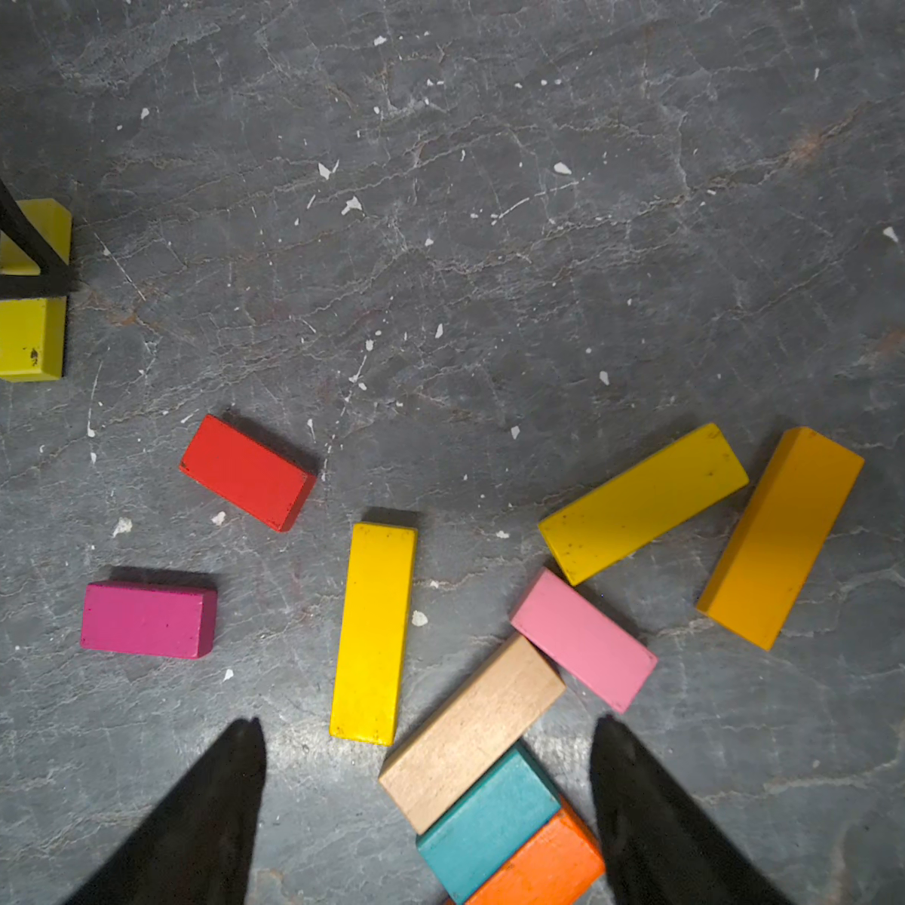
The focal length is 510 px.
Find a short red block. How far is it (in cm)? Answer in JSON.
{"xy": [231, 463], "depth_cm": 24.6}
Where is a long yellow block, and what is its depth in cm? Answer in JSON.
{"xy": [809, 476], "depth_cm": 22.7}
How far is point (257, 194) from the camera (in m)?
0.28
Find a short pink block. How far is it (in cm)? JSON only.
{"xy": [593, 648], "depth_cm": 22.8}
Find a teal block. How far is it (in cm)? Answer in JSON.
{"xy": [507, 805], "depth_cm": 22.4}
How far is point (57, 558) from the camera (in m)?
0.26
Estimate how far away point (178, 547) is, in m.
0.26
